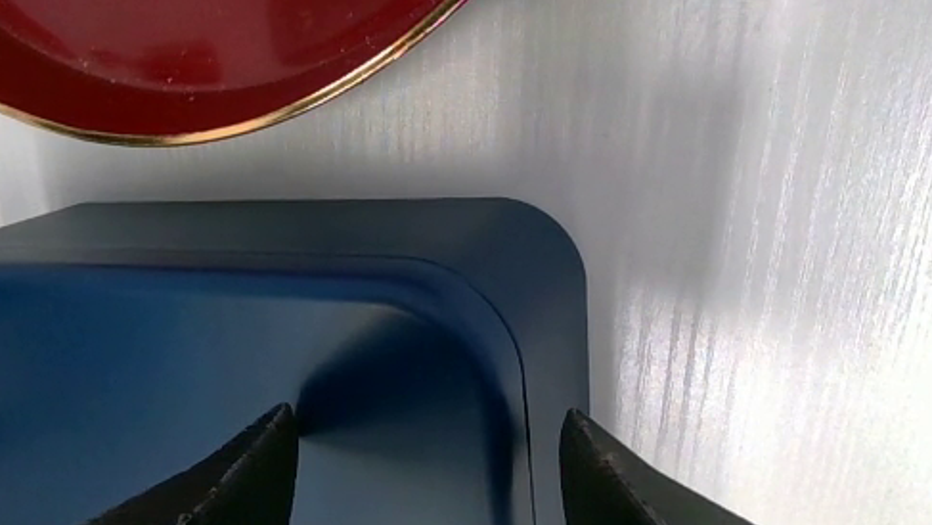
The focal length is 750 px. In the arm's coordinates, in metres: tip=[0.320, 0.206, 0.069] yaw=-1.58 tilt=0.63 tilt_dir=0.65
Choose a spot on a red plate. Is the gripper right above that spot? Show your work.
Red plate: pixel (108, 6)
Going straight down, the gripper lands at: (427, 423)
Error right in the picture ≈ -0.119 m
Error up in the picture ≈ 0.078 m
Picture right, in the arm's axes = (cos(yaw), sin(yaw)) = (cos(-1.58), sin(-1.58)) = (-0.009, -1.000)
Picture up, in the arm's axes = (-sin(yaw), cos(yaw)) = (1.000, -0.009)
Move = error right · picture right + error up · picture up = -0.119 · (-0.009, -1.000) + 0.078 · (1.000, -0.009) = (0.079, 0.118) m
Target = tip + move = (0.320, 0.206) + (0.079, 0.118) = (0.399, 0.324) m
Distance to move = √(0.079² + 0.118²) = 0.142 m
Lined up (within 0.02 m)? 0.142 ≥ 0.02, so no
